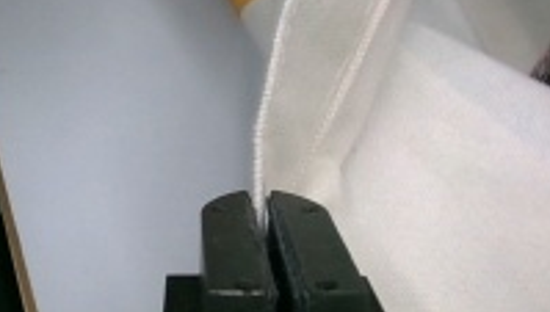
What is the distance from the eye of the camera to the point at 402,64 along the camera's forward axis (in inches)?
6.99

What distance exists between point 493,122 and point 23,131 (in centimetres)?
14.5

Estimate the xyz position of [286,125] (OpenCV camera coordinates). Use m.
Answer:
(0.002, -0.007, 0.138)

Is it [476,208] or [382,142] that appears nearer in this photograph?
[476,208]

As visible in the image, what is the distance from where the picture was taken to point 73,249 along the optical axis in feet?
0.57

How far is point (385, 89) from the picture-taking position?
174mm

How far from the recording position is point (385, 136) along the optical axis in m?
0.17

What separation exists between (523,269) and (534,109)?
0.152ft

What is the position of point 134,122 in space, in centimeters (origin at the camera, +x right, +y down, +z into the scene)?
(-4.9, -1.1, 20.4)

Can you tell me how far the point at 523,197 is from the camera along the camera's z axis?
0.14 meters

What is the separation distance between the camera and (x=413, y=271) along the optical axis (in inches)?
5.27

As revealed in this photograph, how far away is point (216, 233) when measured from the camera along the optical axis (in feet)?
0.31

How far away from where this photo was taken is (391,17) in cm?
15.0

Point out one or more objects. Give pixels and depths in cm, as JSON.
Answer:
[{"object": "white strap", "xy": [341, 26], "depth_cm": 14.3}]

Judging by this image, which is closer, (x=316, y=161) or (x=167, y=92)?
(x=316, y=161)

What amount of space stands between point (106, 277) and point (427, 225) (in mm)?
90

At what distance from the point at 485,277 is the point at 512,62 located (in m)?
0.13

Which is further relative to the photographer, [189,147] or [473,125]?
[189,147]
